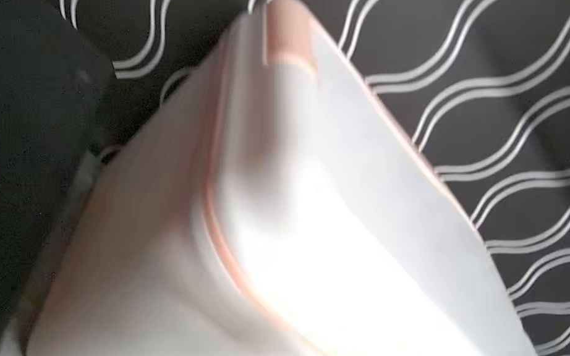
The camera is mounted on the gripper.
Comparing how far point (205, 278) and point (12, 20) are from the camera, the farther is point (12, 20).
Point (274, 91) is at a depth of 14.3 cm.
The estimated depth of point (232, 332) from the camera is 12.3 cm.
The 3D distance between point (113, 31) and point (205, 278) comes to 20.6 cm.
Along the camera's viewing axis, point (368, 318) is 13.1 cm out.
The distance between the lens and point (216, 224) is 11.0 cm.
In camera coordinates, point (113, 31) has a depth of 25.9 cm.
